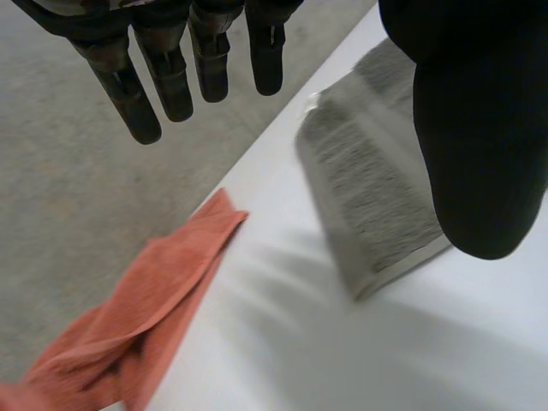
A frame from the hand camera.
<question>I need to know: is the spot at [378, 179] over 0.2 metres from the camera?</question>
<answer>Yes</answer>
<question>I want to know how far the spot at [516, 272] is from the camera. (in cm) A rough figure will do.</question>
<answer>About 15 centimetres</answer>
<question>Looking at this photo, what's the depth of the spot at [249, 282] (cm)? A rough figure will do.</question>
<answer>About 28 centimetres</answer>
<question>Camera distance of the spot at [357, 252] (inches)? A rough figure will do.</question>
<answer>About 9 inches</answer>
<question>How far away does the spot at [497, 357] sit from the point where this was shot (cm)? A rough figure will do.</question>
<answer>About 13 centimetres</answer>
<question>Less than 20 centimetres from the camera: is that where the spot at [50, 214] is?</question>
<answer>No</answer>
